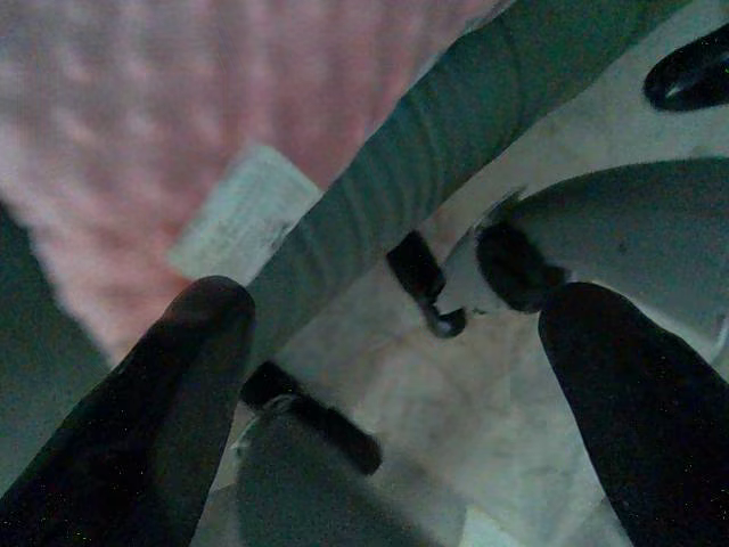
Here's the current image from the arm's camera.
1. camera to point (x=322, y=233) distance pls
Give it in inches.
Roughly 9.6 inches.
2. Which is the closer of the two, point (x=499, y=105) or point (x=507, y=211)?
That would be point (x=499, y=105).
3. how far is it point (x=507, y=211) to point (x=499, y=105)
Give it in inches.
4.6 inches
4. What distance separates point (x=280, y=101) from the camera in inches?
Roughly 6.0 inches from the viewpoint.
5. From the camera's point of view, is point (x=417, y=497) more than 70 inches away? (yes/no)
No
